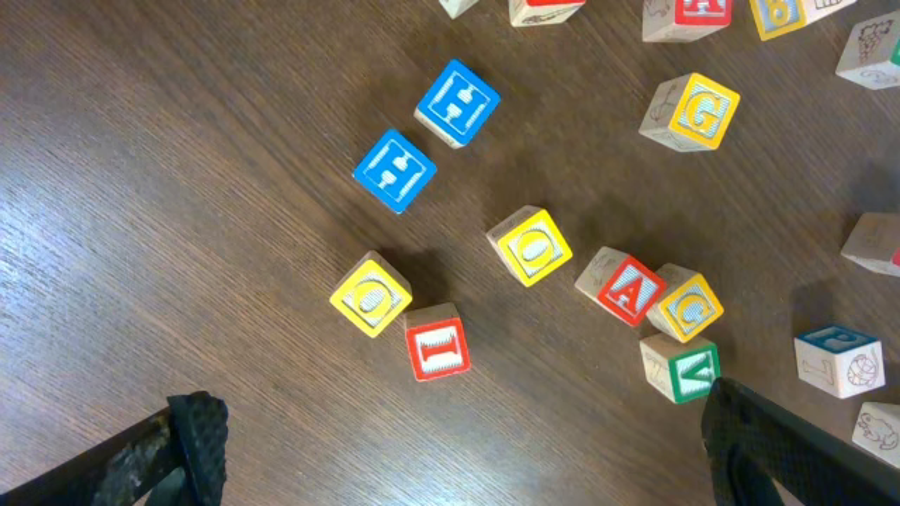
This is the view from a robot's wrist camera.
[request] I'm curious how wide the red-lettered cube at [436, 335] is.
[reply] Roughly 3.0 centimetres
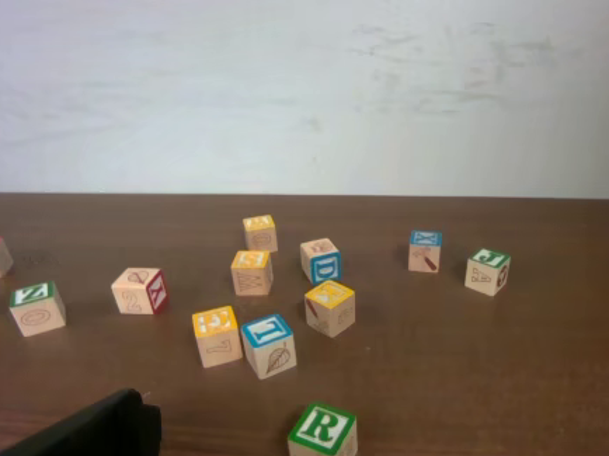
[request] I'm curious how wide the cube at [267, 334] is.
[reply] Roughly 3.5 centimetres
